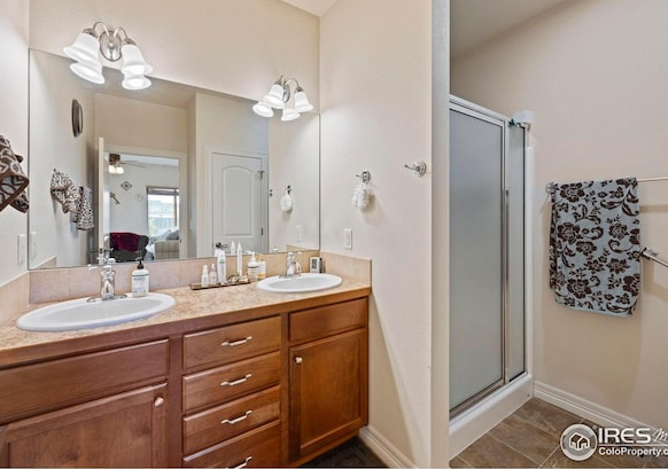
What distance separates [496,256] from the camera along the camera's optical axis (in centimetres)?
194

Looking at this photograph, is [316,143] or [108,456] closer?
[108,456]

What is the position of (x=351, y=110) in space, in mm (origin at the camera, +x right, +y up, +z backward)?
(108, 748, -1854)

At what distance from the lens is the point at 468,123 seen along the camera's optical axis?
5.81 feet

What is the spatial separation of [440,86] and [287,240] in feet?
4.17

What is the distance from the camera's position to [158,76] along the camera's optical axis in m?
1.62

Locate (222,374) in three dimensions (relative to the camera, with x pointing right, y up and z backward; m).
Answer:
(-0.45, -0.56, -1.22)

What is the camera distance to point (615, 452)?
5.31 feet

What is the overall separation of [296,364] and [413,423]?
627mm

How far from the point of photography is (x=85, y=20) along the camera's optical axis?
1446 millimetres

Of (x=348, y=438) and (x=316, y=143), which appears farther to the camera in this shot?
(x=316, y=143)

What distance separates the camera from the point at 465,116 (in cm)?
175

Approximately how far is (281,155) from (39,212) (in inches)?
49.9

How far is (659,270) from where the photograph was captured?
1.63 meters

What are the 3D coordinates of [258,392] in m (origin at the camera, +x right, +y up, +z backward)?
(-0.32, -0.68, -1.31)

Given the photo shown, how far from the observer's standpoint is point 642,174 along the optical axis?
169 cm

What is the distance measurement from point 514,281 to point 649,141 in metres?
1.04

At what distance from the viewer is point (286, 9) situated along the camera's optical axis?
2014 mm

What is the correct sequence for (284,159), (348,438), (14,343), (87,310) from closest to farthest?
(14,343) → (87,310) → (348,438) → (284,159)

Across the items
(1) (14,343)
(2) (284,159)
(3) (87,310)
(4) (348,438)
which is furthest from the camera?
(2) (284,159)

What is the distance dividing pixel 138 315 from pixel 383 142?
1345 mm

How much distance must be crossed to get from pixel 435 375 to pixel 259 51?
209 centimetres

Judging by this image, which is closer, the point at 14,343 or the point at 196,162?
the point at 14,343
